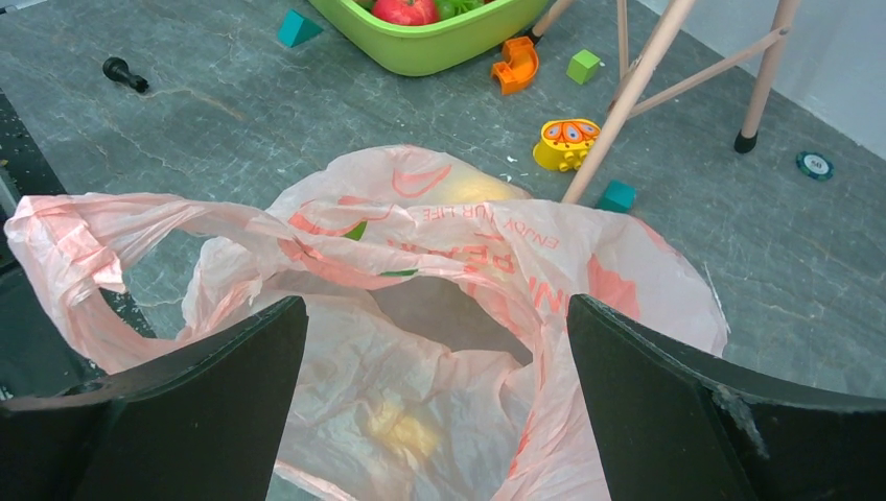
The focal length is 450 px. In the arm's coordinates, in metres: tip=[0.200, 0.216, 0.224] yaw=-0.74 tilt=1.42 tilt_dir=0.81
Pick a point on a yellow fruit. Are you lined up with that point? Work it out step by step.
Yellow fruit: at (428, 432)
Where the gripper would land if lowered vertically: (414, 414)
Error right in the image ≈ 0.010 m
Error up in the image ≈ -0.011 m
Image right, in the arm's axes = (cos(yaw), sin(yaw)) = (cos(-0.74), sin(-0.74)) = (0.738, -0.674)
Image up, in the arm's axes = (-sin(yaw), cos(yaw)) = (0.674, 0.738)
Move = error right · image right + error up · image up = 0.010 · (0.738, -0.674) + (-0.011) · (0.674, 0.738) = (0.000, -0.015) m
Goal = tip + move = (0.200, 0.216) + (0.000, -0.015) = (0.200, 0.201) m
Distance to move = √(0.000² + (-0.015)²) = 0.015 m
Lined up (within 0.02 m)? 0.015 < 0.02, so yes
